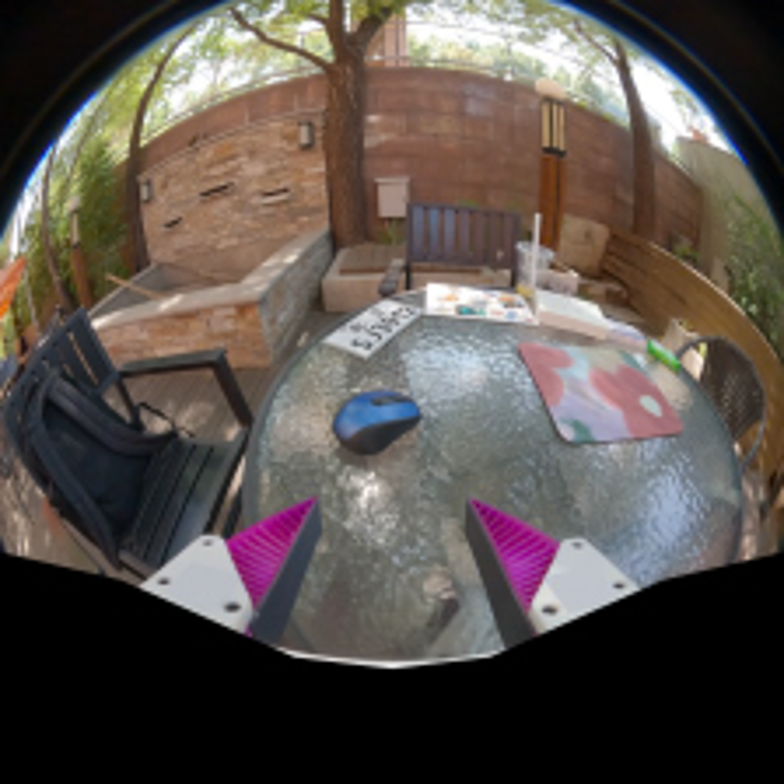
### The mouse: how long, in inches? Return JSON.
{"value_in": 3.1}

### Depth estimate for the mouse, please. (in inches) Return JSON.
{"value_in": 11.3}

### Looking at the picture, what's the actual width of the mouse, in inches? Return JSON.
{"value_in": 2.0}

